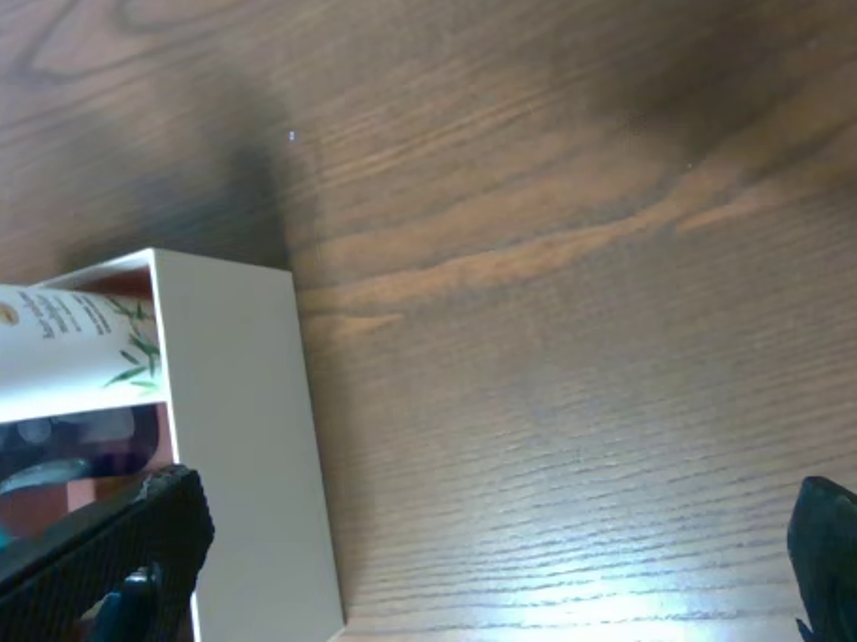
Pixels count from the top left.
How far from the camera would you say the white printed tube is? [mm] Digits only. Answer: 213
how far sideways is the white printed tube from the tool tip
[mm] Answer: left 169
